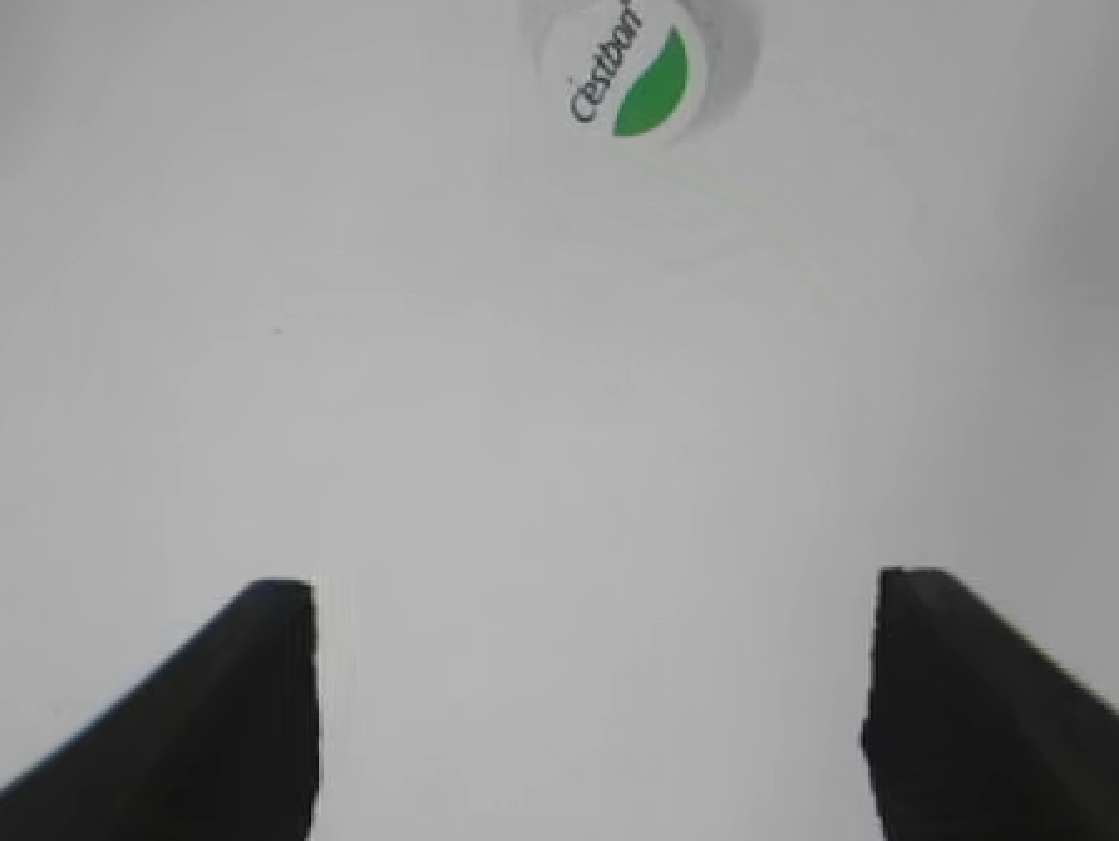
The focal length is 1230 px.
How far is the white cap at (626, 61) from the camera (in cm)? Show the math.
Real span: about 3.0 cm
Edges: (541, 48), (705, 74)
Span in the image = sqrt((705 - 541)^2 + (74 - 48)^2) = 166 px
Distance from the camera = focal length * real span / span in the image = 1230 * 3.0 / 166 = 22.2 cm
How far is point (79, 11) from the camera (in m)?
0.23
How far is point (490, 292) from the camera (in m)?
0.24
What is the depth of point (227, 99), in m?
0.23
